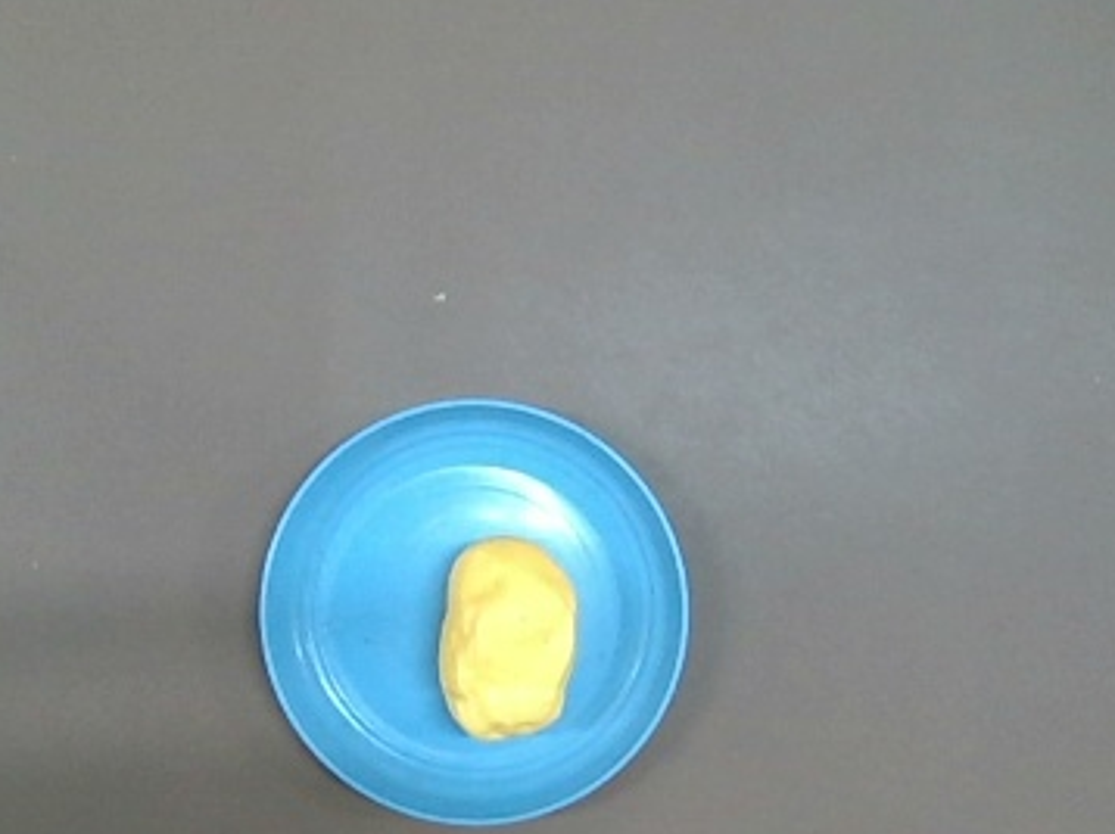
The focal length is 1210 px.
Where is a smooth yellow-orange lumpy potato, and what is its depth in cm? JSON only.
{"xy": [509, 630], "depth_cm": 53.2}
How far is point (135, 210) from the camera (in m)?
0.56
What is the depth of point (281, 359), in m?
0.57
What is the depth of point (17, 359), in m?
0.57
